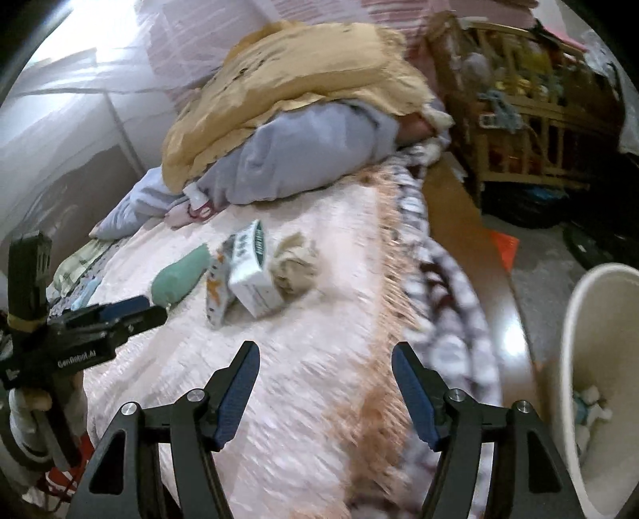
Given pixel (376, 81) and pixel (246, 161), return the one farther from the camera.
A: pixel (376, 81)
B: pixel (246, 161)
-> B
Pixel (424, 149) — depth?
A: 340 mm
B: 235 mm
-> A
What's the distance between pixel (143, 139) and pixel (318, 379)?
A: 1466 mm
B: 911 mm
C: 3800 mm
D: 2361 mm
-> D
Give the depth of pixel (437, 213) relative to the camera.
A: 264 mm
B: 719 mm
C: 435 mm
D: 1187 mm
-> A
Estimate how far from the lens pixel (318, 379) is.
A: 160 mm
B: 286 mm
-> A
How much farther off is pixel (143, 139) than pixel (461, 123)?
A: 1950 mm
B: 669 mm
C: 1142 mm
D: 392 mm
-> B
